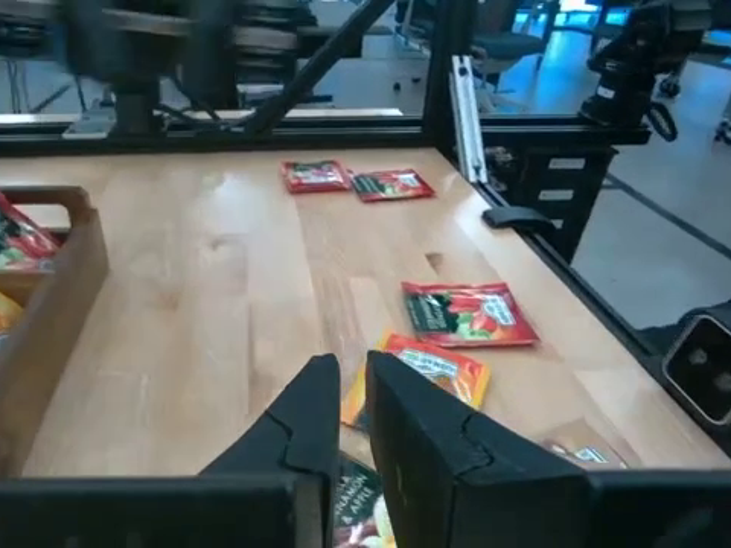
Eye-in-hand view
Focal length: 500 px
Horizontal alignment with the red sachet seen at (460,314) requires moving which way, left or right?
right
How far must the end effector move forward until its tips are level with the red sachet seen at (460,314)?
19.7 centimeters
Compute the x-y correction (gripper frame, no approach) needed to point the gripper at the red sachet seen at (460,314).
right 9.2 centimeters, then down 7.5 centimeters
